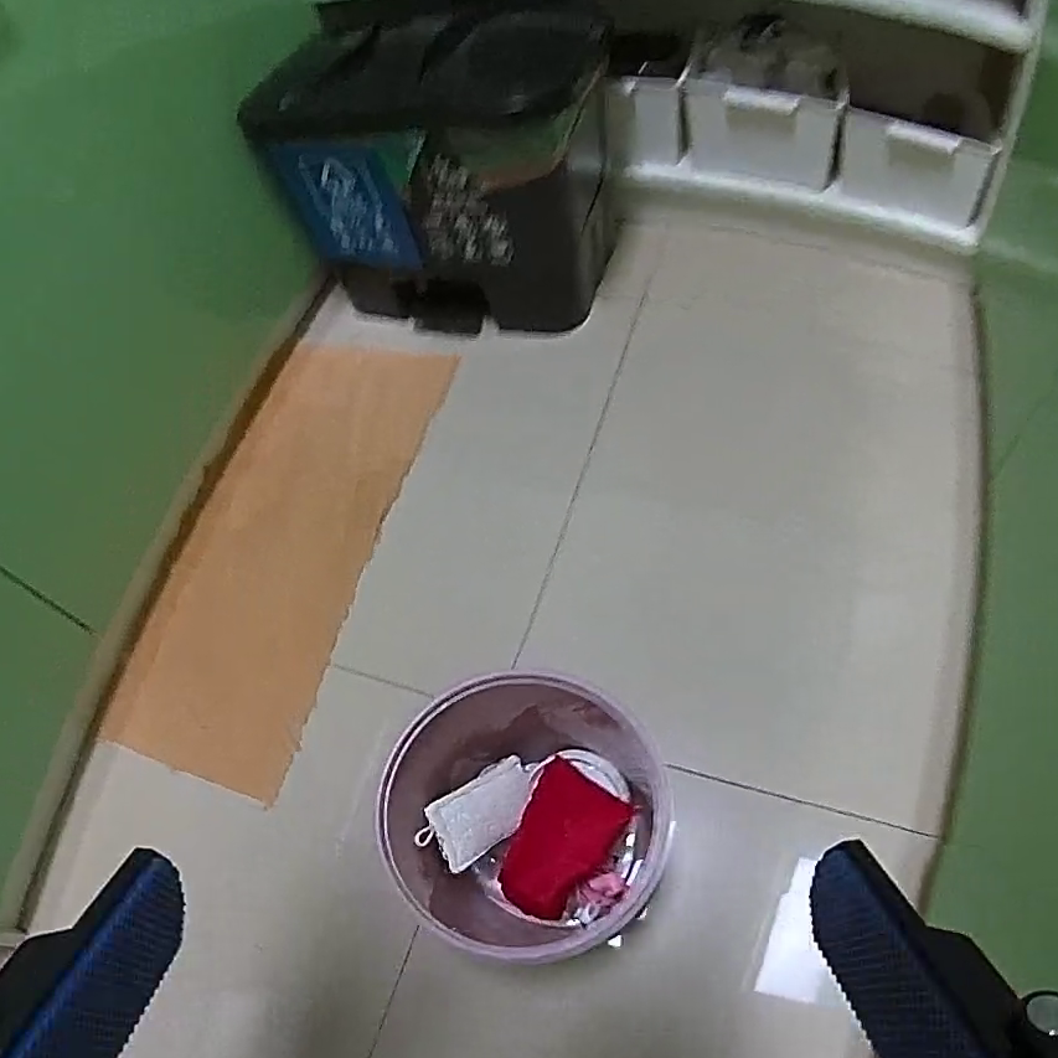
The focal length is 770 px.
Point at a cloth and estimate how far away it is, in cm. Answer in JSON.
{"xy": [569, 826], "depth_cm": 62.0}
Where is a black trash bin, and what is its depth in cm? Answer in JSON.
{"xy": [439, 155], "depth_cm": 68.9}
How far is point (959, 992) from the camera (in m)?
0.071
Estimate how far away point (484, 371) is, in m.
0.944
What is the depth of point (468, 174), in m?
0.709
